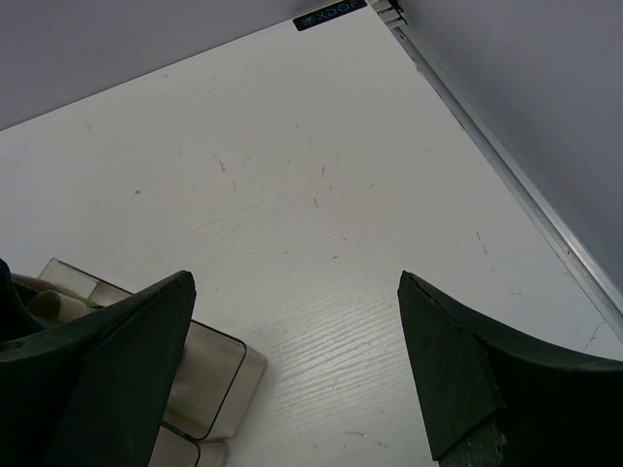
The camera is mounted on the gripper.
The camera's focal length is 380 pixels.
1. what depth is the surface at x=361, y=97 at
Approximately 480mm
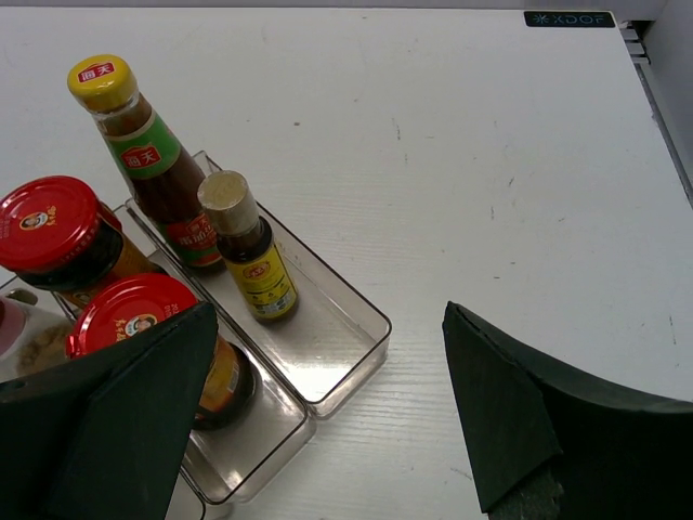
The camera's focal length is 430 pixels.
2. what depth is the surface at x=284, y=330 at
Approximately 352mm
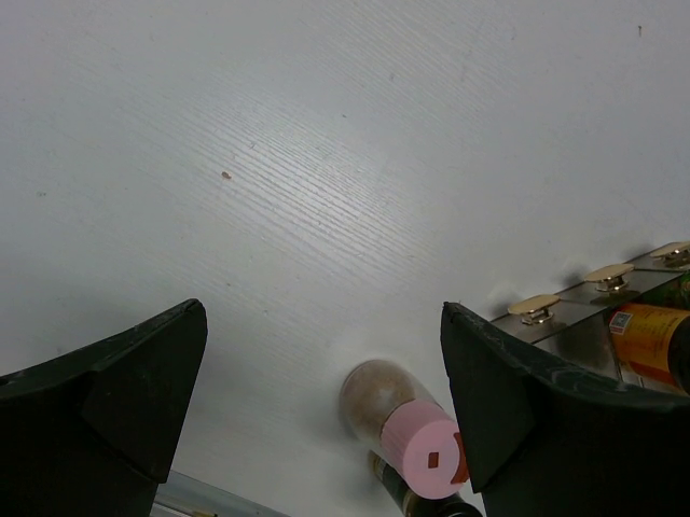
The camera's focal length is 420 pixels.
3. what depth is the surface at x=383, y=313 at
Approximately 342mm
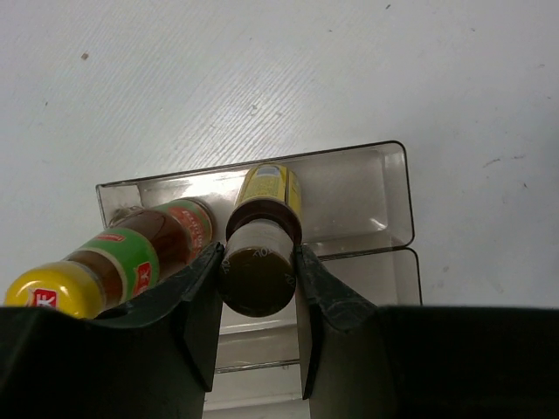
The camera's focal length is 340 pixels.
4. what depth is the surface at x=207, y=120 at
Approximately 306mm
